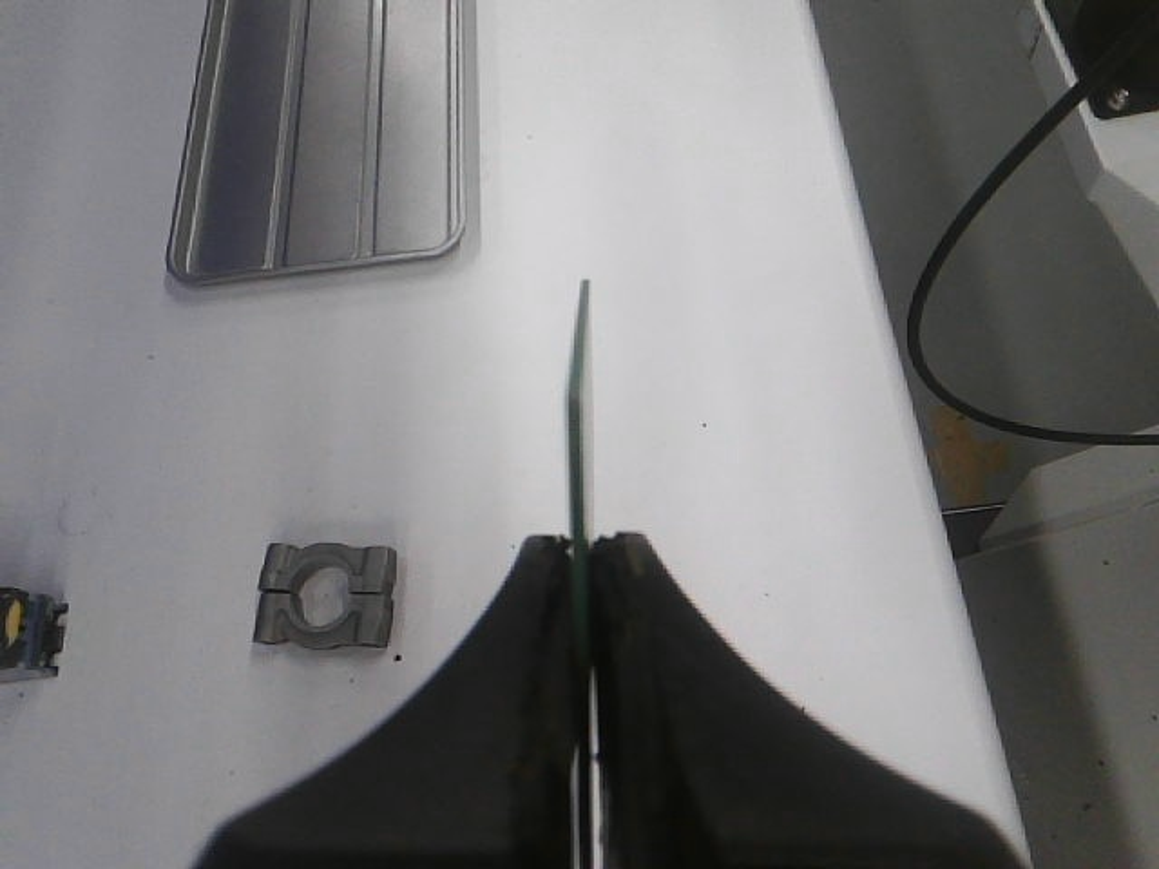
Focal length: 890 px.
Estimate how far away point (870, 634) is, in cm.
32.2
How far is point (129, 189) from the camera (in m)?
0.457
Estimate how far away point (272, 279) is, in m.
0.423
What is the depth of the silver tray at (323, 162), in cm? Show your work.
Real size ≈ 14.1 cm
Opposite edges: (187, 142), (462, 142)
Size in the image = 462 - 187 = 275 px
Distance from the camera = focal length * real size / size in the image = 890 * 14.1 / 275 = 45.6 cm
